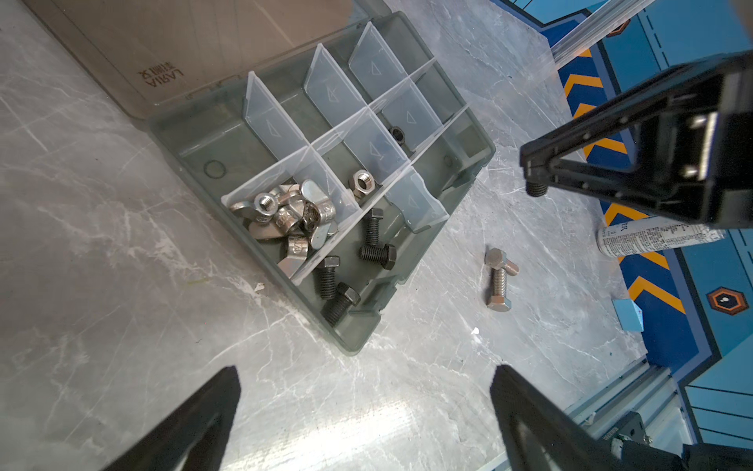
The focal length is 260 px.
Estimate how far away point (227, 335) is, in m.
0.195
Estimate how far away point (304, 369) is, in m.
0.214
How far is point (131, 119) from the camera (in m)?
0.198
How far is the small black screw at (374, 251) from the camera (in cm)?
23.9
